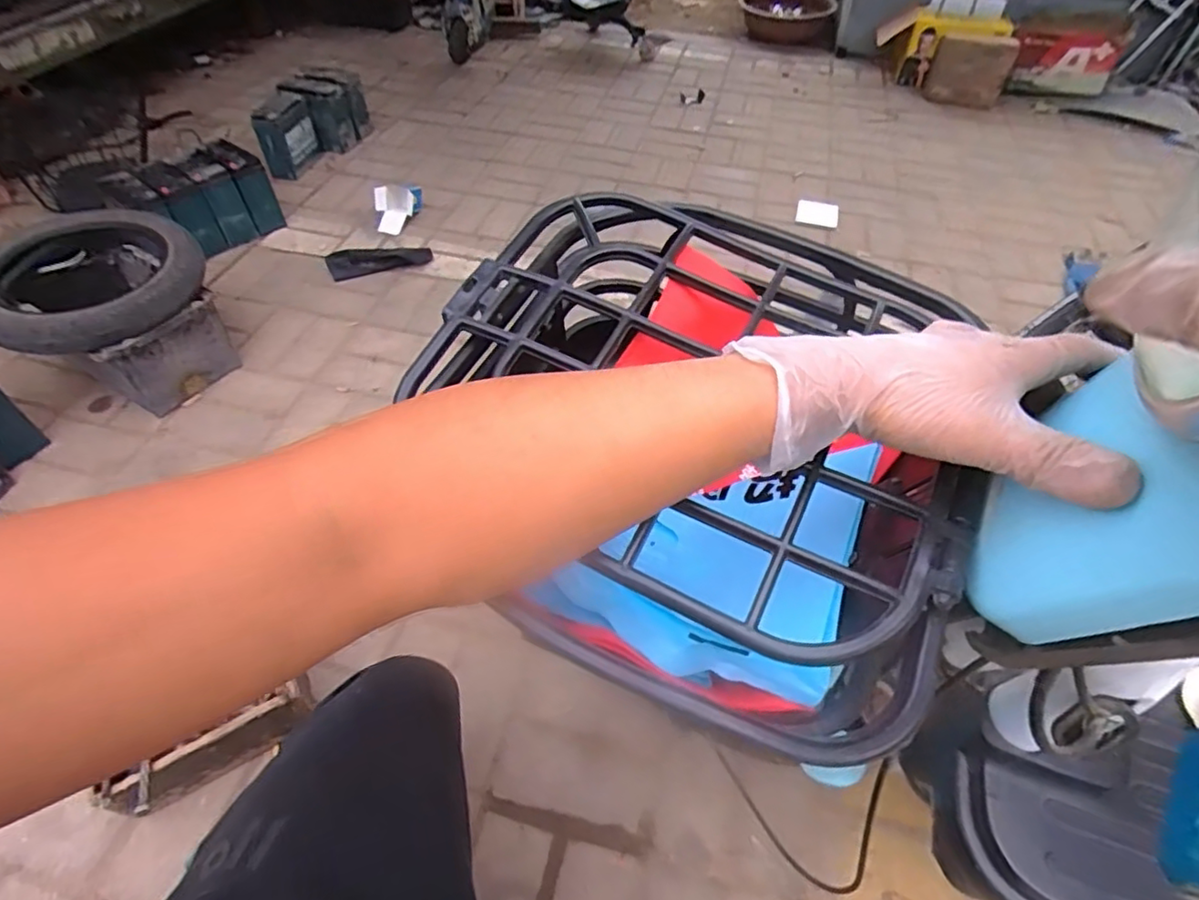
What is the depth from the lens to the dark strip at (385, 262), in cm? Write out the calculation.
Edges: (327, 268), (430, 249)
Real span across the line of sight ≈ 24.4 cm
Span in the image = √((430 - 327)² + (268 - 249)²) = 105 px
Focal length ≈ 620 px
Distance from the camera = focal length · real span / span in the image = 620 · 24.4 / 105 = 144.1 cm
